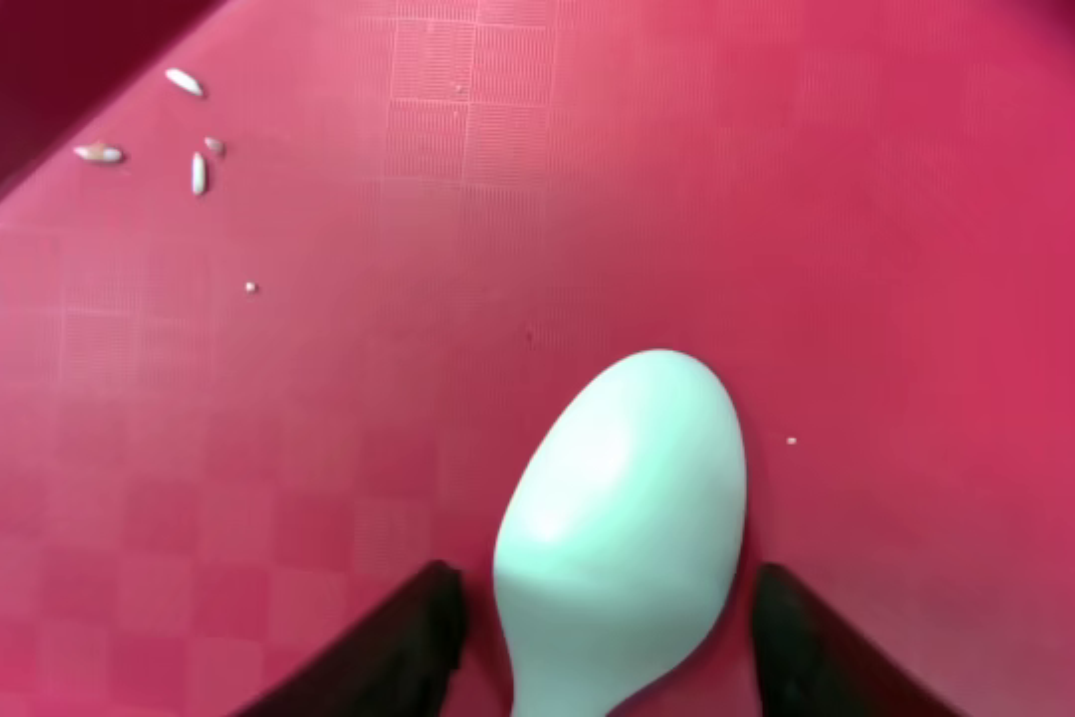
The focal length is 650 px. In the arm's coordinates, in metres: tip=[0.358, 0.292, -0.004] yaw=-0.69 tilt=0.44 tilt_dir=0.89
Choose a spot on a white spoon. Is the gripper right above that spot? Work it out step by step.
White spoon: pixel (620, 528)
Going straight down, the gripper lands at: (601, 594)
Error right in the picture ~ 0.002 m
Error up in the picture ~ 0.011 m
Picture right, in the arm's axes = (cos(yaw), sin(yaw)) = (cos(-0.69), sin(-0.69)) = (0.771, -0.637)
Picture up, in the arm's axes = (-sin(yaw), cos(yaw)) = (0.637, 0.771)
Move = error right * picture right + error up * picture up = 0.002 * (0.771, -0.637) + 0.011 * (0.637, 0.771) = (0.009, 0.007) m
Target = tip + move = (0.358, 0.292) + (0.009, 0.007) = (0.367, 0.299) m
Distance to move = sqrt(0.009**2 + 0.007**2) = 0.011 m
Lined up (within 0.02 m)? 0.011 < 0.02, so yes
